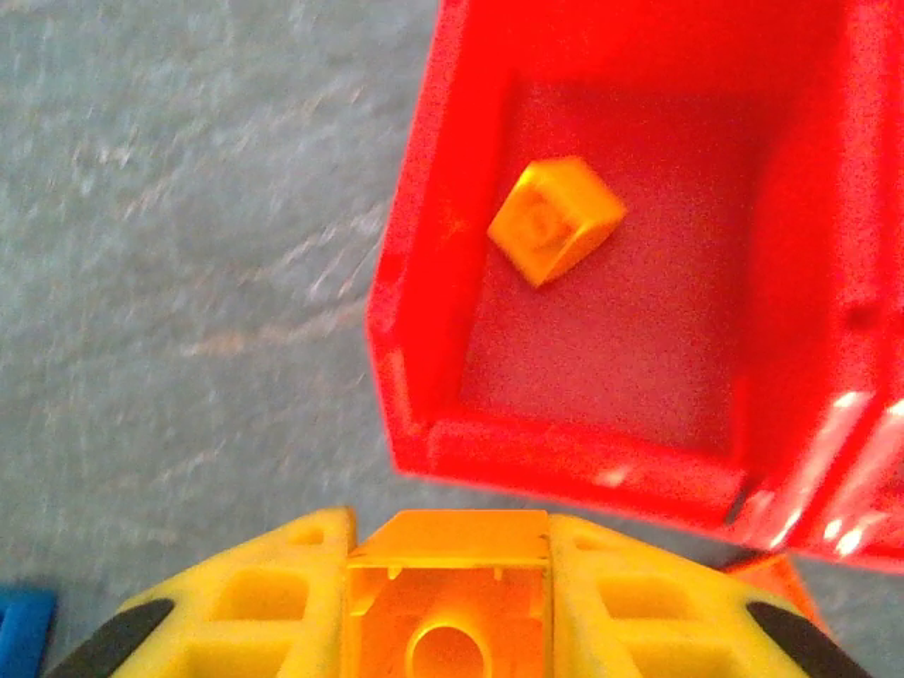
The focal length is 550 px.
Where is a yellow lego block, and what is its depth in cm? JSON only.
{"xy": [560, 212], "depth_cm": 19.4}
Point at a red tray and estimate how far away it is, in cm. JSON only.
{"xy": [704, 382], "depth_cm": 19.8}
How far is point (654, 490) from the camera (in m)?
0.162
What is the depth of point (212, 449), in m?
0.234
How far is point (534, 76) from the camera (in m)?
0.233
